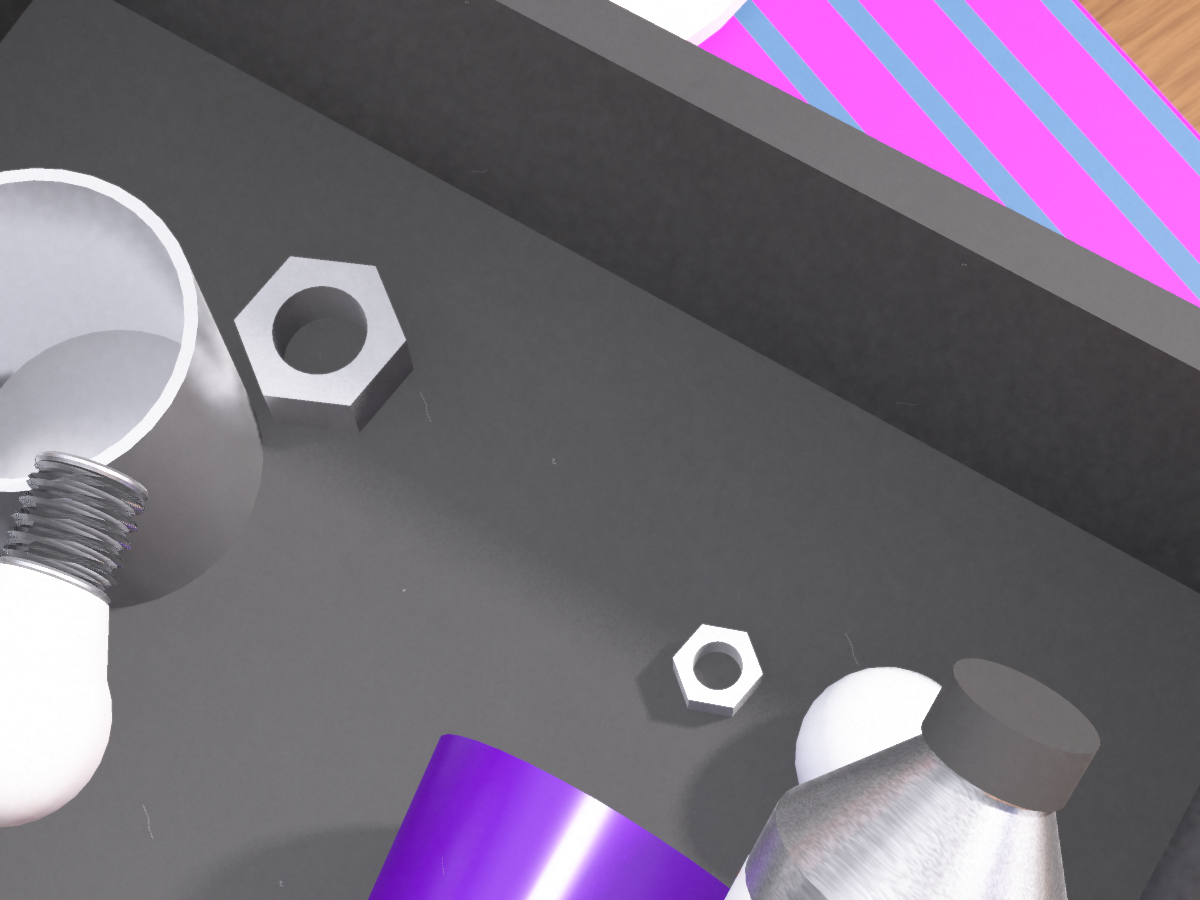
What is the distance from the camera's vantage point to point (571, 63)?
0.539m

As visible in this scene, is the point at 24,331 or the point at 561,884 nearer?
the point at 561,884

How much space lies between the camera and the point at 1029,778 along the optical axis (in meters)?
0.431

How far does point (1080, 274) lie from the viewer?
19.95 inches

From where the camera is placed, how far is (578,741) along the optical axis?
59.5 cm

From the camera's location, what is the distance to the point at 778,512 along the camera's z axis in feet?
2.013

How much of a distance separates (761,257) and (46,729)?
0.203 m

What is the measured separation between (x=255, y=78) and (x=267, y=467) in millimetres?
113

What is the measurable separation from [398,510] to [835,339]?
120 millimetres

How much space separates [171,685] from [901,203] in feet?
0.731

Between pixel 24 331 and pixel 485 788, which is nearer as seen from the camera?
pixel 485 788

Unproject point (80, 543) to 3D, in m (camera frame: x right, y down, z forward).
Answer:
(-0.108, 0.019, 0.500)

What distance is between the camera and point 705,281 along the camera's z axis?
23.87 inches

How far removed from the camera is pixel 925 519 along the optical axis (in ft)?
2.008

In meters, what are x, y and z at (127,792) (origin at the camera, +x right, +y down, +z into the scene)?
(-0.116, 0.084, 0.593)

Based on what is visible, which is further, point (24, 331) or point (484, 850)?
point (24, 331)

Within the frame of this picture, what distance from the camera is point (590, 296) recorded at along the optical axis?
2.083ft
